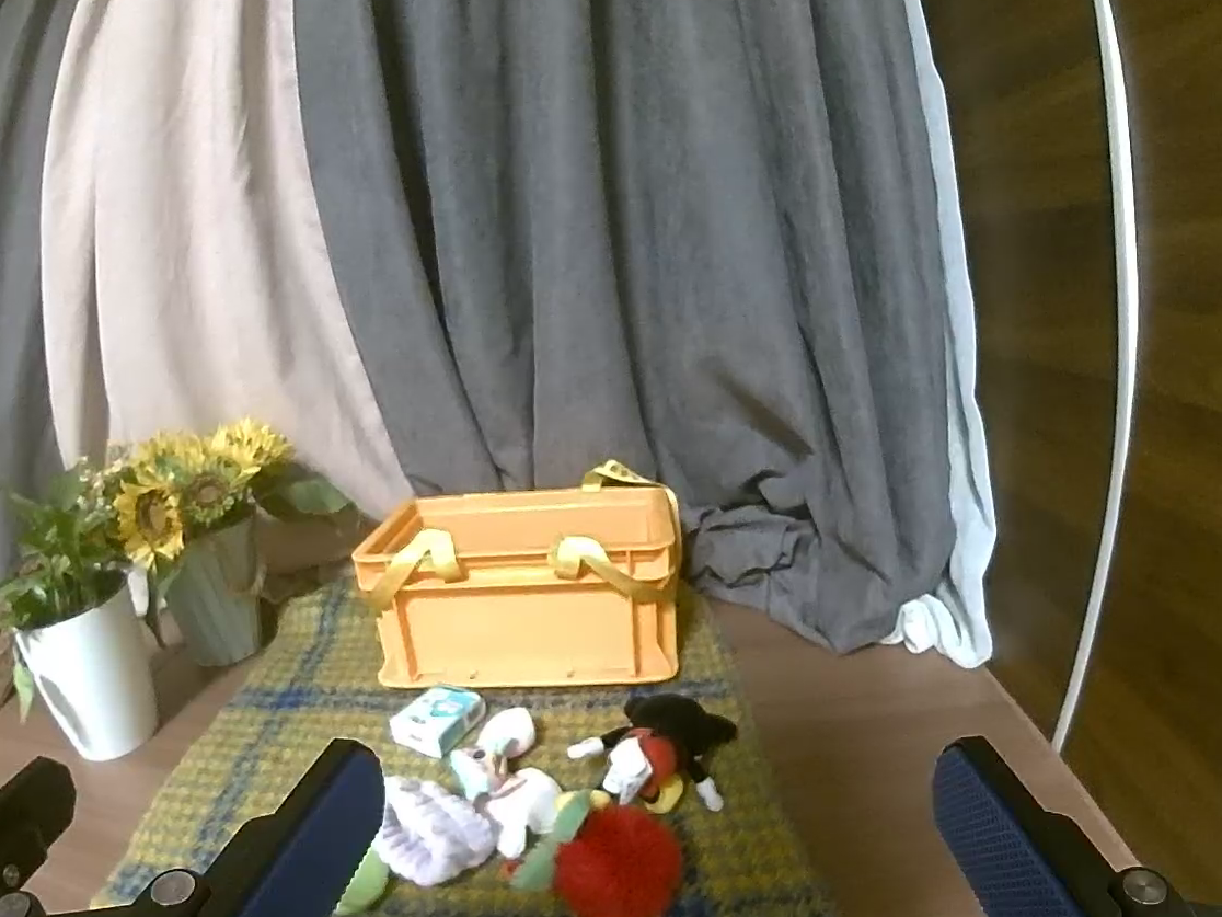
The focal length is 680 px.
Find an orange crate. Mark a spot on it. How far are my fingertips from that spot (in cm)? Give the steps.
Where the fingertips would meet: pixel (661, 731), depth ≈ 12.9 cm
Orange crate: pixel (527, 603), depth ≈ 58.0 cm
Ahead = object depth - fingertip depth = 58.0 - 12.9 = 45.1 cm
Right of the fingertips ≈ -11.3 cm
Down from the fingertips ≈ 1.4 cm
Total distance = √(ahead² + right² + down²) = √(45.1² + (-11.3)² + 1.4²) = 46.5 cm
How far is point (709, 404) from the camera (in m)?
0.711
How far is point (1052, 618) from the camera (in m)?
0.491
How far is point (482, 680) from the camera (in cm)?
60.2
